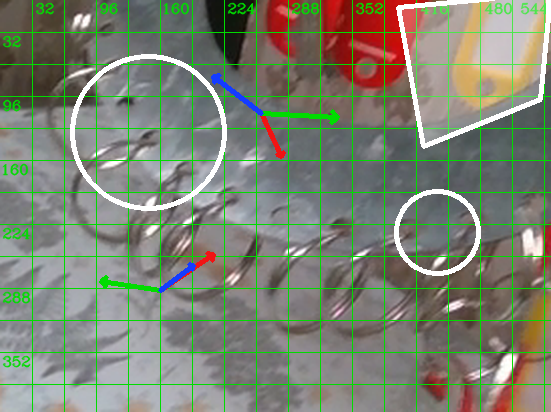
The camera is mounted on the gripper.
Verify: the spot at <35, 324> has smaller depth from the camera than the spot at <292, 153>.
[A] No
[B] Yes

[A] No

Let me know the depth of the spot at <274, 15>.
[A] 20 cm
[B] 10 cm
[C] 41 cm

[A] 20 cm

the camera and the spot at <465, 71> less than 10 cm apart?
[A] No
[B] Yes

[A] No

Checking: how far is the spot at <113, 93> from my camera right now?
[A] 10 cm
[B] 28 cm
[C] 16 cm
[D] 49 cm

[C] 16 cm

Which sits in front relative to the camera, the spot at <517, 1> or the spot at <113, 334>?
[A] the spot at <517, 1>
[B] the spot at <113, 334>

[A] the spot at <517, 1>

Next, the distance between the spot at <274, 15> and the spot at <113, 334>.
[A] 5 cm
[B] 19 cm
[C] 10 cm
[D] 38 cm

[D] 38 cm

